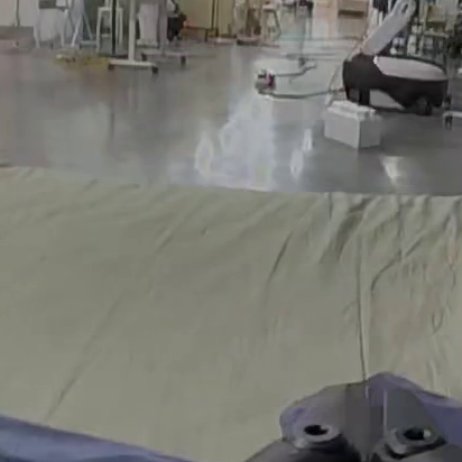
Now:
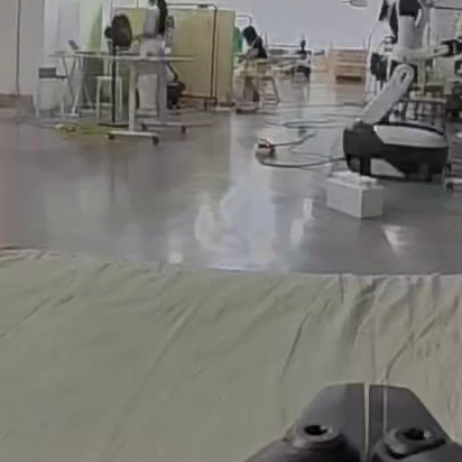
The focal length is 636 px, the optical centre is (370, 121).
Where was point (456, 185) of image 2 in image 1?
[455, 119]
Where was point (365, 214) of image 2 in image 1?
[362, 144]
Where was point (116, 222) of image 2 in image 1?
[115, 151]
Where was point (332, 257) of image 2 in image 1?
[329, 185]
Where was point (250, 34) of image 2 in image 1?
out of view
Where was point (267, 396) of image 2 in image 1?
[248, 306]
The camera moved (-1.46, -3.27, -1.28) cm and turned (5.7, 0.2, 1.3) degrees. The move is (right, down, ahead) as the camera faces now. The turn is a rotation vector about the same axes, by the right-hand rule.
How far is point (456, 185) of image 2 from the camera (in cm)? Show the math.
Match in image 1: (455, 119)
Lens distortion: small
With the camera's turn undone = (455, 119) rotated by (-5.7, -0.2, -1.3) degrees = (454, 181)
Parallax in y = 181 - 185 = -4 px, too small to triangulate
Depth by eye: about 404.0 cm
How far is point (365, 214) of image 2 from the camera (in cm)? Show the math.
Match in image 1: (362, 144)
Lens distortion: small
With the camera's turn undone = (362, 144) rotated by (-5.7, -0.2, -1.3) degrees = (361, 208)
Parallax in y = 208 - 214 = -6 px, too small to triangulate
Depth by eye: about 322.9 cm
